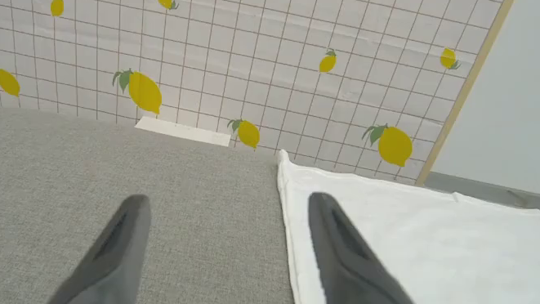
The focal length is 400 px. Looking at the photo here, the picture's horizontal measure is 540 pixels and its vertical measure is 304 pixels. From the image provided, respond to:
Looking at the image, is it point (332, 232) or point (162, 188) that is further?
point (162, 188)

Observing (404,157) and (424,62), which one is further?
(404,157)

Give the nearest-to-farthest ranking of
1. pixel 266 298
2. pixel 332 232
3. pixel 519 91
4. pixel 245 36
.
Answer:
pixel 332 232
pixel 266 298
pixel 245 36
pixel 519 91

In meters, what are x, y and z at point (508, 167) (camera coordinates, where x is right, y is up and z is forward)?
(0.646, -0.044, 1.189)

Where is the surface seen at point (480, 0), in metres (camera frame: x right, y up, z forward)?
(0.394, 0.285, 0.834)

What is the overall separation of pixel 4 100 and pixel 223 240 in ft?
2.997

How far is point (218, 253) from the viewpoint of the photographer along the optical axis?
277 mm

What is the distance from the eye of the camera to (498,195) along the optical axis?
1234 millimetres

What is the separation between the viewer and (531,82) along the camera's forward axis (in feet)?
3.547

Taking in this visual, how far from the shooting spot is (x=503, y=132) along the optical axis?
3.751 feet

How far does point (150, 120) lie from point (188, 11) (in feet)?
0.853

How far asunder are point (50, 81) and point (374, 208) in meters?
0.838

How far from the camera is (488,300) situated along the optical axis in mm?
299

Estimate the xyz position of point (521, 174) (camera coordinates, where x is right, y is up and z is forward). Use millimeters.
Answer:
(688, -64, 1202)

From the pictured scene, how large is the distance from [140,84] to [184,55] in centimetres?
12.5

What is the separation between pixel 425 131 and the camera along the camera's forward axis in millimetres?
953

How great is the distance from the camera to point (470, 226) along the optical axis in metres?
0.393

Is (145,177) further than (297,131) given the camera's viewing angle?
No

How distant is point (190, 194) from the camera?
336 mm

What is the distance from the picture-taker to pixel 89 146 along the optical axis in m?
0.376

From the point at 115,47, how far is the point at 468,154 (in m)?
0.957

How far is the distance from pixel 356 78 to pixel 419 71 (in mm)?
125

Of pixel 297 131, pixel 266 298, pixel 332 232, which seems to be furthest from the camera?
pixel 297 131
